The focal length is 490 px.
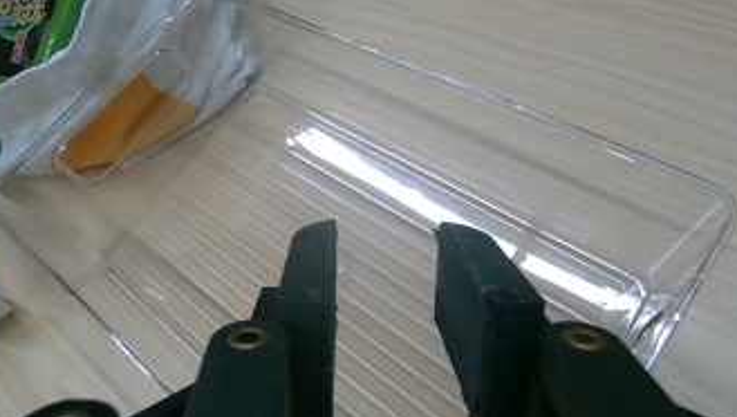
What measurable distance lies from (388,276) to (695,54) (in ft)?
0.67

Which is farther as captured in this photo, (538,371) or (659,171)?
(659,171)

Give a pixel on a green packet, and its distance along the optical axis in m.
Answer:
(7, 5), 0.321 m

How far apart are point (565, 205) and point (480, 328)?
0.606ft

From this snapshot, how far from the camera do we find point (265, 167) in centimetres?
29.0

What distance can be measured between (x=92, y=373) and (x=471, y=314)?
24.4 cm

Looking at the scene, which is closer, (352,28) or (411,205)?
(411,205)

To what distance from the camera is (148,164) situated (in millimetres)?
310

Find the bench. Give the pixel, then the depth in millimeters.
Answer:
[599,30], 290 millimeters

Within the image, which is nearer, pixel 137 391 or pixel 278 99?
pixel 137 391

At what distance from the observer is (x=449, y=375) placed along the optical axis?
8.42 inches

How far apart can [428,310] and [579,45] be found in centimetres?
17.8

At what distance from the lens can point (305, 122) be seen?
30.0 cm

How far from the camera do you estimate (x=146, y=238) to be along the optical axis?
0.927ft

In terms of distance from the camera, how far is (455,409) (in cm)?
20.7

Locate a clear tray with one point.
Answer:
[590,140]

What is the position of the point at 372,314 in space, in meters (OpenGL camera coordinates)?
(0.002, -0.052, -0.234)

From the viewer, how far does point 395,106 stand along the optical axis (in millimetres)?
293

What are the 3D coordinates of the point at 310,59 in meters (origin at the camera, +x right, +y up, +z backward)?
(-0.039, 0.098, -0.325)

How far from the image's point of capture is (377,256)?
0.25m
